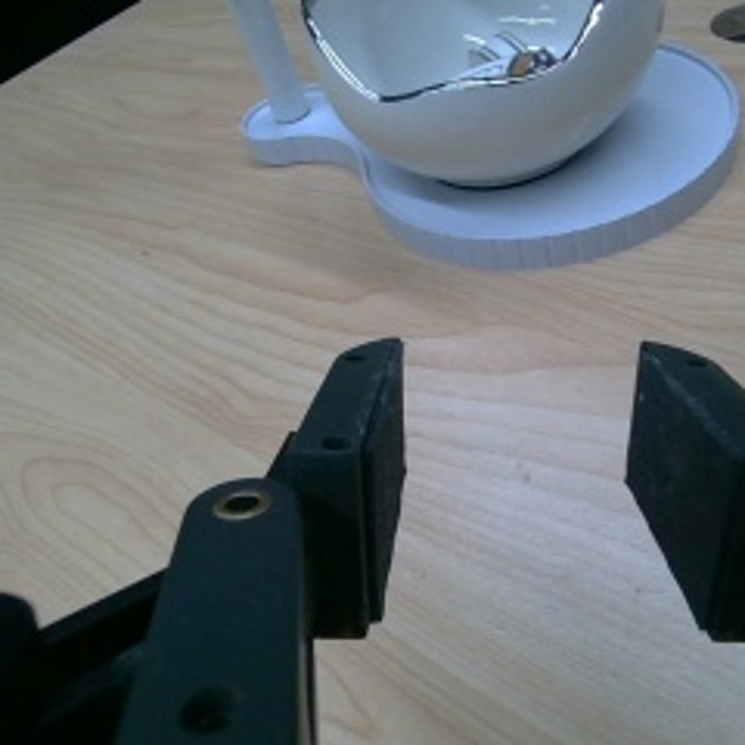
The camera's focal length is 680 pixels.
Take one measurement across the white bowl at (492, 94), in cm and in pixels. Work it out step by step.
True span ≈ 11.2 cm
Edge pixels: (327, 93), (634, 93)
Apparent span = 634 − 327 = 307 px
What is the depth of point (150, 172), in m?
0.38
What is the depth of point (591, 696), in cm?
16.0
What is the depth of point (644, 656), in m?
0.16
